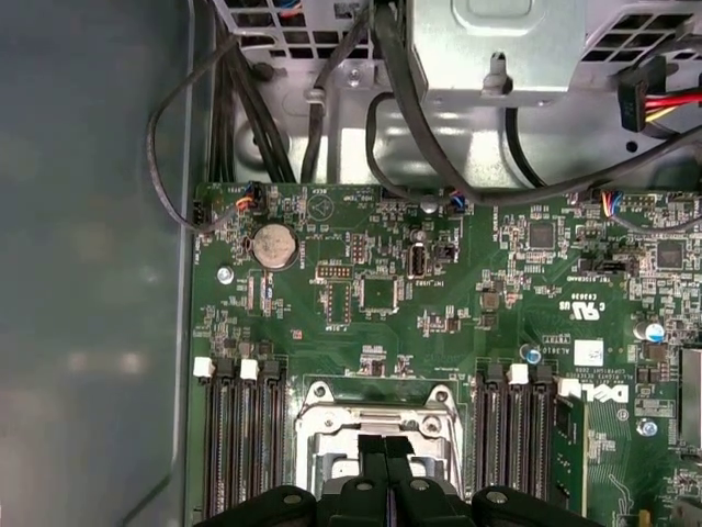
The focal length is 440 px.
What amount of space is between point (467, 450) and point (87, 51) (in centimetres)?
21.0

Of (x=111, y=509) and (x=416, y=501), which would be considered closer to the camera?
(x=416, y=501)

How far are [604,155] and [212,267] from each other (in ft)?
0.650

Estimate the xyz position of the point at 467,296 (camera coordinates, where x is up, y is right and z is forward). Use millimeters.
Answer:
(-12, 54, 199)

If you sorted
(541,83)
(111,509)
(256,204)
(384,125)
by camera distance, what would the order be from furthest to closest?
1. (384,125)
2. (256,204)
3. (111,509)
4. (541,83)

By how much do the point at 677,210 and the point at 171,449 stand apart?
254 millimetres

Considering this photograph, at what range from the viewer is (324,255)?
203mm

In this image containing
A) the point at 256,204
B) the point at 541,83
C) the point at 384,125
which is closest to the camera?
the point at 541,83

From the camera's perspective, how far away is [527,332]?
0.649 feet

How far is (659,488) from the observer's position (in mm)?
193

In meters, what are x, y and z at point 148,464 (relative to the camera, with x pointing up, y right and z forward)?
(-0.079, -0.081, 0.174)

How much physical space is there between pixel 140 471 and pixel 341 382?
0.291 feet

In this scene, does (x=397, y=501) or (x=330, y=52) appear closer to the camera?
(x=397, y=501)

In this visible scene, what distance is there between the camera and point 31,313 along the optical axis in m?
0.112

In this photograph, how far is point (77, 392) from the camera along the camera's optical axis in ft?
0.429

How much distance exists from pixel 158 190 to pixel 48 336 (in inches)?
2.77

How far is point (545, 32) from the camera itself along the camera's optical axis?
12.0 centimetres

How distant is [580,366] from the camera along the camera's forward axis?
0.196 meters

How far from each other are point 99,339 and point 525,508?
0.132 m

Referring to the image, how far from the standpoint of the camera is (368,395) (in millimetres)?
200

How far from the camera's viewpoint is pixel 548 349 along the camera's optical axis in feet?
0.647

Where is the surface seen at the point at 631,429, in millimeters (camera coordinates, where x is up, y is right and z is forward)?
(-72, 128, 195)

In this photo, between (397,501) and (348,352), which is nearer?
(397,501)
